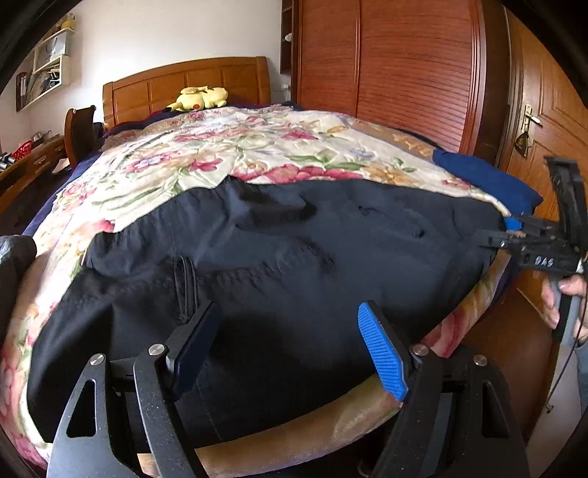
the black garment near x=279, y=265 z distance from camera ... 0.179 m.
